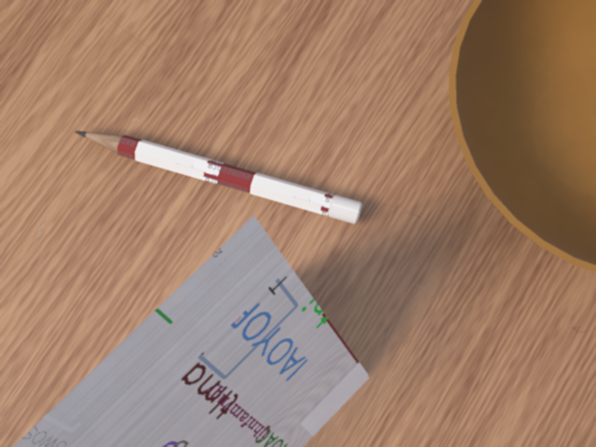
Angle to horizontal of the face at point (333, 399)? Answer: 63 degrees
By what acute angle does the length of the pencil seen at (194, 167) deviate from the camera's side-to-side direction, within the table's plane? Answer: 17 degrees
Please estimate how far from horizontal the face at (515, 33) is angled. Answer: 44 degrees
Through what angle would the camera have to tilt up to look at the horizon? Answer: 77 degrees
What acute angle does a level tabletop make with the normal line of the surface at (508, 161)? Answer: 55 degrees
